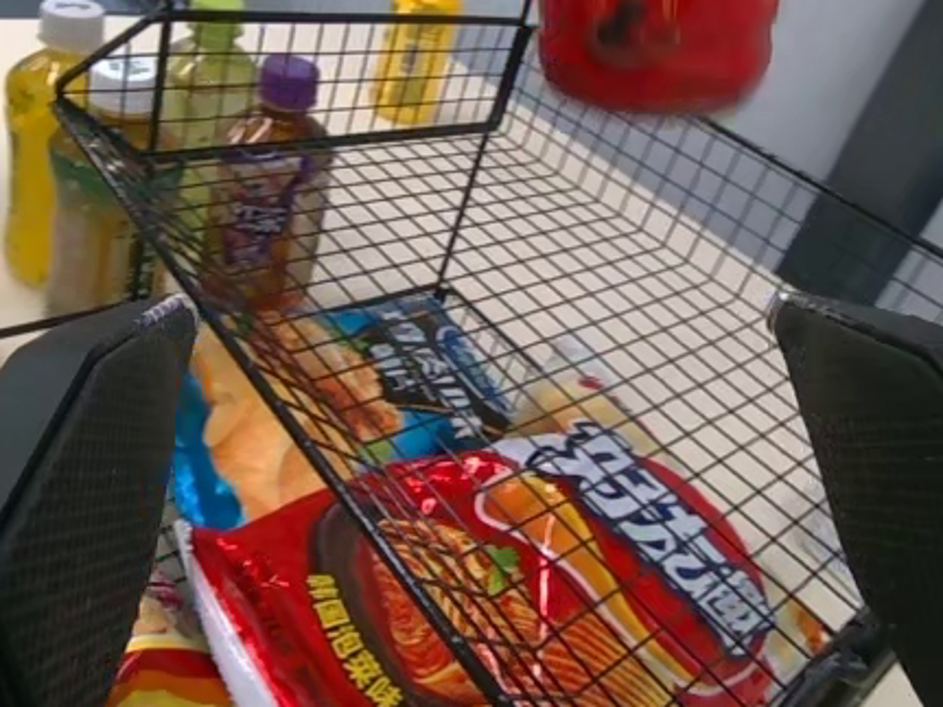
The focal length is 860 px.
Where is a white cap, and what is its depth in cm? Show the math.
Position in the image: (73, 20)
Endpoints: (40, 25), (103, 25)
Apparent span = 103 - 40 = 63 px
Real span ~ 3.0 cm
Depth = focal length * real span / apparent span = 860 * 3.0 / 63 = 41.0 cm
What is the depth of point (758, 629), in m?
0.28
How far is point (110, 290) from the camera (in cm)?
37.2
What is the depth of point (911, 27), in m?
0.67
